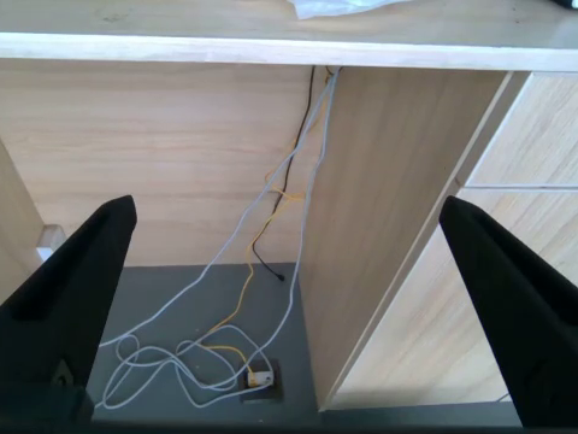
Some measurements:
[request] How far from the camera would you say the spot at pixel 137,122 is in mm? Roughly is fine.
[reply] 921
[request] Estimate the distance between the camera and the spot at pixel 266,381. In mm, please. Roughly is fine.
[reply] 1110
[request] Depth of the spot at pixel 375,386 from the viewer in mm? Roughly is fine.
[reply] 880
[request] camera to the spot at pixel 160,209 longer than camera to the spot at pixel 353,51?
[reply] yes
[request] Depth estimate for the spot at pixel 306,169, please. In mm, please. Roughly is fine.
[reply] 1060
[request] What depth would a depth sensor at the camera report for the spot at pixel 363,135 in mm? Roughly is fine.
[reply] 730
